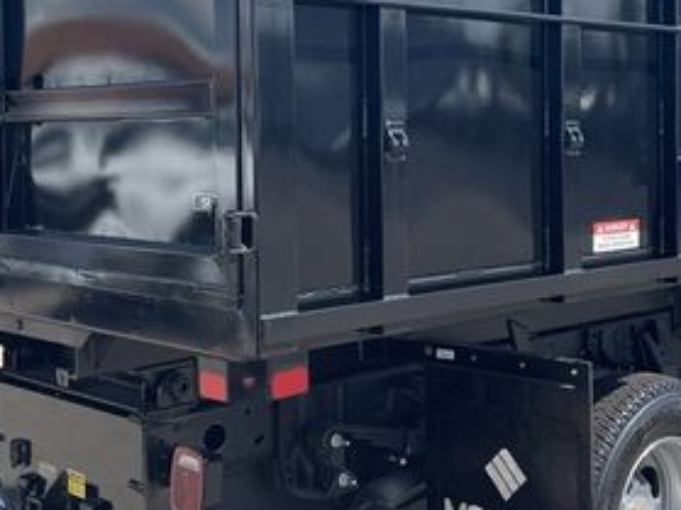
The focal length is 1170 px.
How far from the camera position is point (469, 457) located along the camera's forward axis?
3.73 m

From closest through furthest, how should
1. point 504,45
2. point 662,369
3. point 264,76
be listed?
1. point 264,76
2. point 504,45
3. point 662,369

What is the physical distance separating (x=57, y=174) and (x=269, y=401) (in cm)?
93

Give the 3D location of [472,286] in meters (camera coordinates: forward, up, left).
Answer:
(3.37, -0.09, -0.38)

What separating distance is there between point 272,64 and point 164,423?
119 cm

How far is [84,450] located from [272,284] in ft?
3.92

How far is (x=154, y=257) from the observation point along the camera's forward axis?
124 inches

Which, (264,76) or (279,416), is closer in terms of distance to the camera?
(264,76)

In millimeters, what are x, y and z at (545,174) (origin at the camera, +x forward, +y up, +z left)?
(3552, 247, -632)

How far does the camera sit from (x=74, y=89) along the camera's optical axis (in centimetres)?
346

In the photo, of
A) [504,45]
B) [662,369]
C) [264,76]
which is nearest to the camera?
[264,76]

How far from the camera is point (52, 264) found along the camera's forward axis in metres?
3.55

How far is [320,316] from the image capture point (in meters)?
3.01

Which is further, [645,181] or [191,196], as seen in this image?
[645,181]

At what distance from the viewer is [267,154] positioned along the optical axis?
2835mm

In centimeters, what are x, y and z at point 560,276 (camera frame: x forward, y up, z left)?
(358, -7, -68)

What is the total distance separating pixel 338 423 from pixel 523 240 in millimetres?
825

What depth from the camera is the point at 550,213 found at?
3.57m

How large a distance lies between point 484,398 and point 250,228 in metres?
1.19

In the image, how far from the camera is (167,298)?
10.2 feet

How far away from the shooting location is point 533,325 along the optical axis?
3.93m

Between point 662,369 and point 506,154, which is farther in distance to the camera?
point 662,369

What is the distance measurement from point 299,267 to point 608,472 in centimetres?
125
